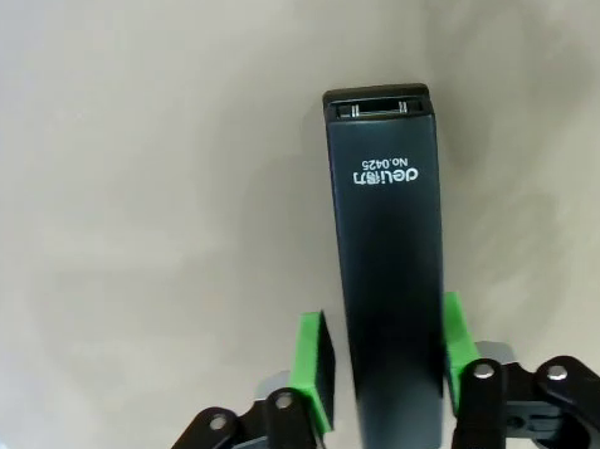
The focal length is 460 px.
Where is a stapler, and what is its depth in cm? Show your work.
Location: (385, 254)
Edge pixels: (341, 276), (441, 266)
Size in pixels = sqrt((441 - 341)^2 + (276 - 266)^2) = 100 px
Real size ≈ 2.9 cm
Distance from the camera = focal length * real size / size in pixels = 460 * 2.9 / 100 = 13.3 cm
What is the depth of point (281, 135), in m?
0.153
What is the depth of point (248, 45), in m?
0.139
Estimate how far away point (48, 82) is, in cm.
13.2
